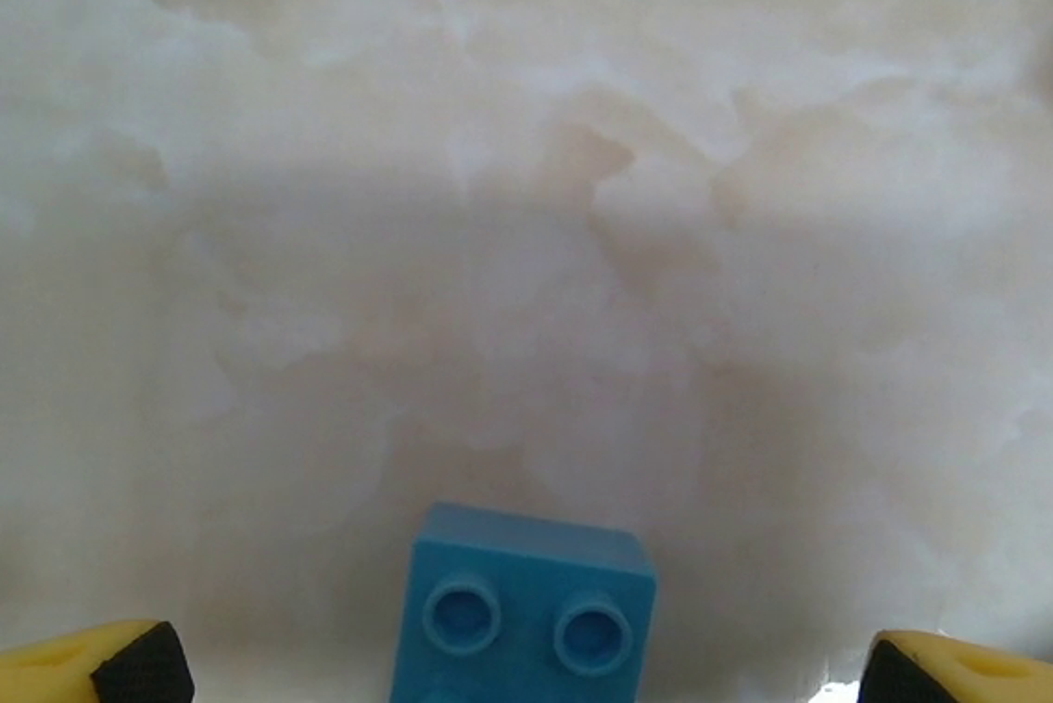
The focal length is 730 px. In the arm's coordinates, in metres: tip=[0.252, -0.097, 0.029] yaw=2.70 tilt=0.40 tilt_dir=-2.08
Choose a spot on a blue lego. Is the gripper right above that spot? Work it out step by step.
Blue lego: at (523, 609)
Going straight down, the gripper lands at: (520, 663)
Gap right in the image ≈ 0.000 m
Gap up in the image ≈ 0.008 m
Image right, in the arm's axes = (cos(yaw), sin(yaw)) = (cos(2.70), sin(2.70)) = (-0.904, 0.427)
Image up, in the arm's axes = (-sin(yaw), cos(yaw)) = (-0.427, -0.904)
Move = gap right · image right + gap up · image up = 0.000 · (-0.904, 0.427) + 0.008 · (-0.427, -0.904) = (-0.003, -0.007) m
New position = tip + move = (0.252, -0.097) + (-0.003, -0.007) = (0.249, -0.104) m
Distance to move = √((-0.003)² + (-0.007)²) = 0.008 m
Lined up (within 0.02 m)? 0.008 < 0.02, so yes
